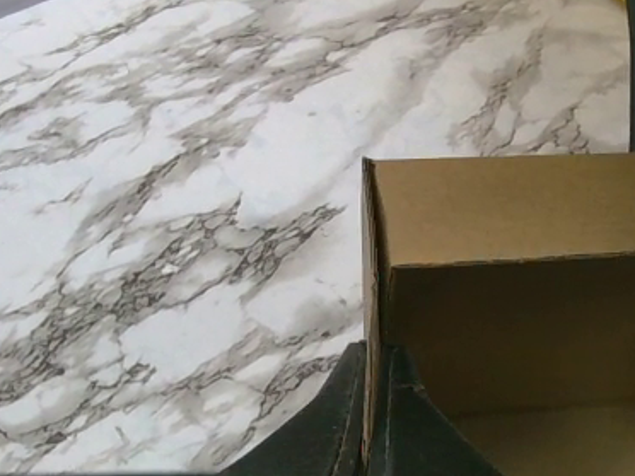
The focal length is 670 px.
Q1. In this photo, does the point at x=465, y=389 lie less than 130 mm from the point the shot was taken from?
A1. No.

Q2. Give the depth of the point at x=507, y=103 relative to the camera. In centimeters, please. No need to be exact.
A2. Roughly 39 cm.

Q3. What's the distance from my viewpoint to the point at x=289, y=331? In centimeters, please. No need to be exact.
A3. Roughly 31 cm.

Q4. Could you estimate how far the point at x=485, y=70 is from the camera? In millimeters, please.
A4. Looks like 412 mm.

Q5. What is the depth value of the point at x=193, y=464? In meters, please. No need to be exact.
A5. 0.27 m.

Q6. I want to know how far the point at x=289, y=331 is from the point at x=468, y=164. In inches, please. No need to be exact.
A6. The distance is about 6 in.

